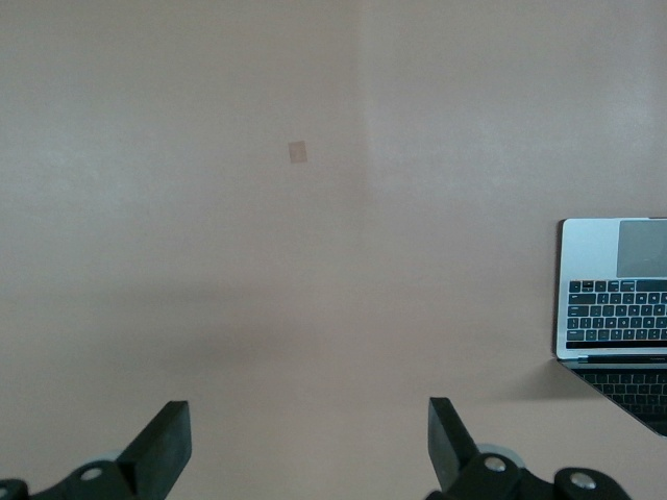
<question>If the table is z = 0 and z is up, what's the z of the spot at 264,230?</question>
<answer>0.0 cm</answer>
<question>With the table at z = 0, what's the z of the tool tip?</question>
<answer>43.0 cm</answer>
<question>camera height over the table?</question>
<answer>58.7 cm</answer>
